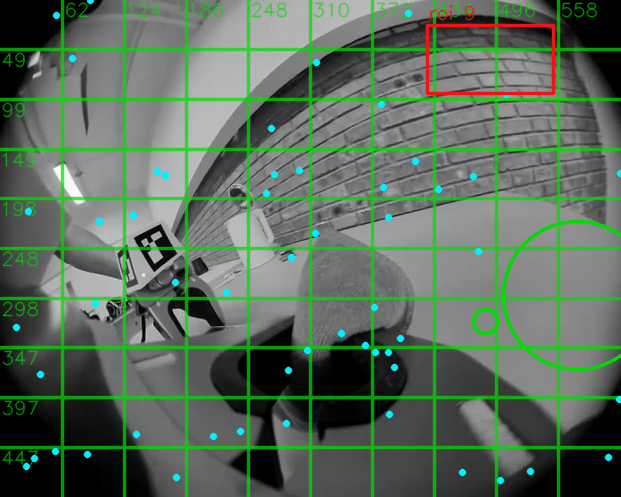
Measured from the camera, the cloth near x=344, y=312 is 8 cm away.
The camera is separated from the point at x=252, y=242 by 54 cm.
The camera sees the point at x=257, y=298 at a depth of 29 cm.
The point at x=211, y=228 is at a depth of 112 cm.
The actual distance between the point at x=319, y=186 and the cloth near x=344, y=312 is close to 55 cm.
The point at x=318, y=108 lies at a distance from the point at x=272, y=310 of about 66 cm.
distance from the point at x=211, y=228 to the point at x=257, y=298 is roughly 115 cm
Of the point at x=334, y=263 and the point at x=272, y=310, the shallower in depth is the point at x=334, y=263.
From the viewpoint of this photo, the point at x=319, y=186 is 56 cm away.
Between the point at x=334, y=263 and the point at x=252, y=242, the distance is 51 cm.
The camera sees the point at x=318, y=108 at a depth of 43 cm.
